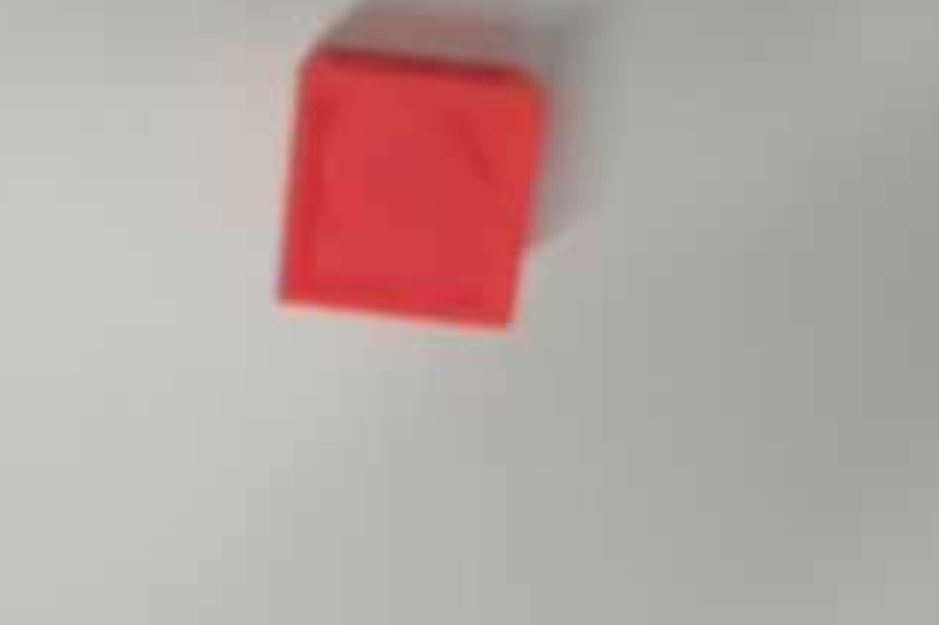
The red cube — how wide is it in reality?
About 2.1 inches.
Can you tell how far the red cube is from the camera?
About 12.9 inches.
